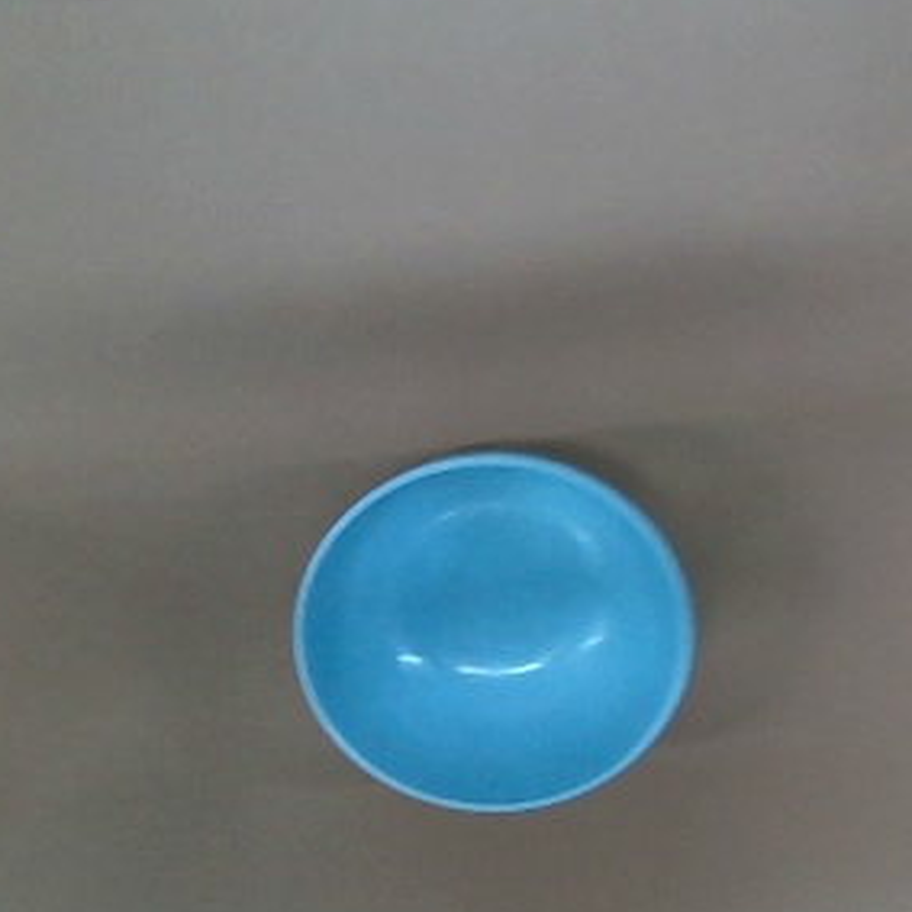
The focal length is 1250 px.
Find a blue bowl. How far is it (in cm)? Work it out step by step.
Position in the image: (494, 610)
Endpoints: (298, 631), (691, 631)
Size in pixels = 691 − 298 = 393 px
True size ≈ 13.6 cm
Distance = focal length × true size ÷ size in pixels = 1250 × 13.6 ÷ 393 = 43.3 cm
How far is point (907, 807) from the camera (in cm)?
52.7
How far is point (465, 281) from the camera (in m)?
0.431
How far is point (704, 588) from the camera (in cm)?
48.2
